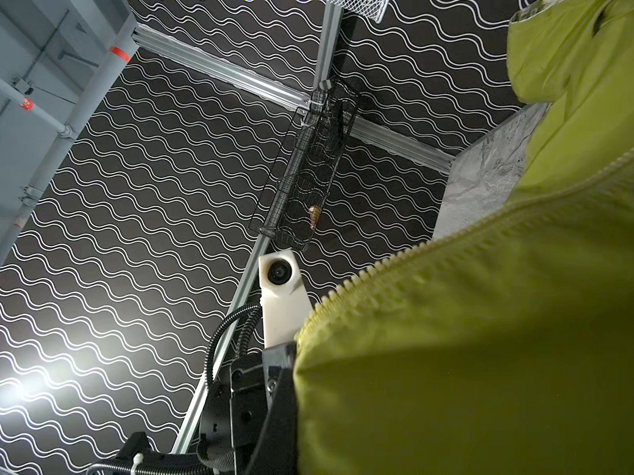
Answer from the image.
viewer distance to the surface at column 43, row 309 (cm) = 57.3
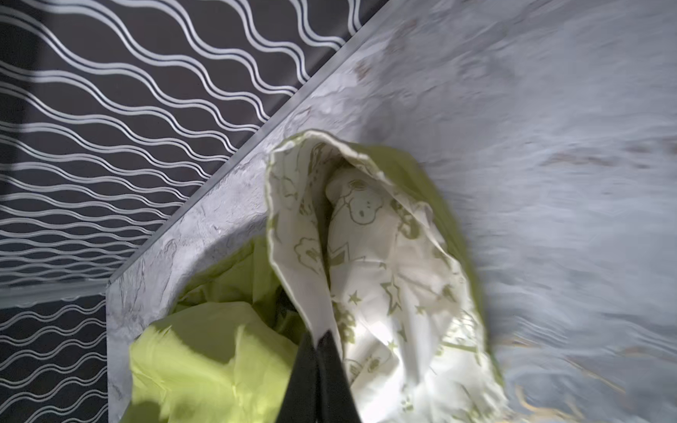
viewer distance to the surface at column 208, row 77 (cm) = 28.3
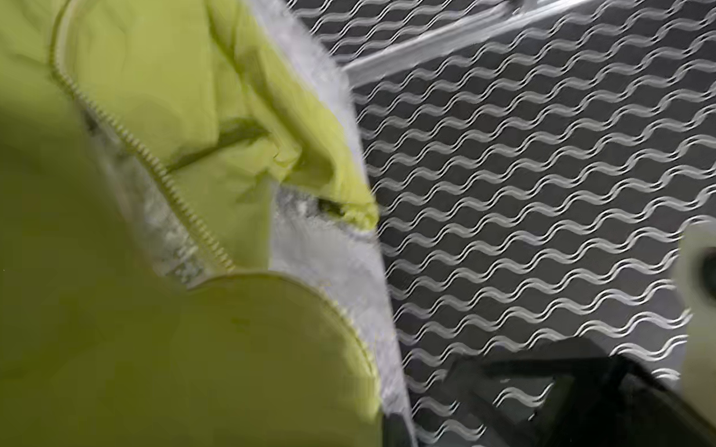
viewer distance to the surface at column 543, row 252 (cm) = 69.6
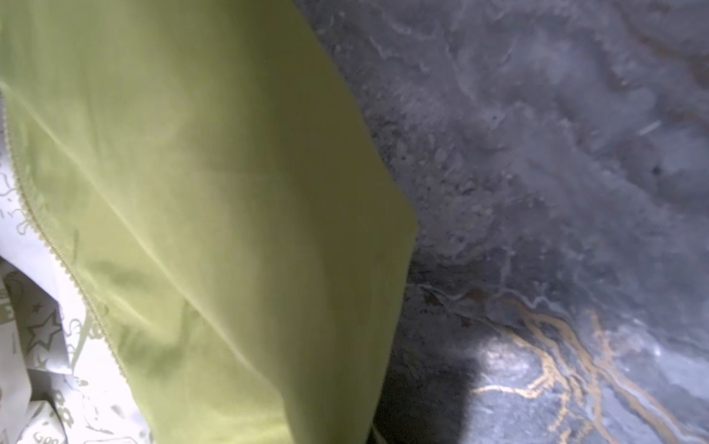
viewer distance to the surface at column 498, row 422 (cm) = 11.6
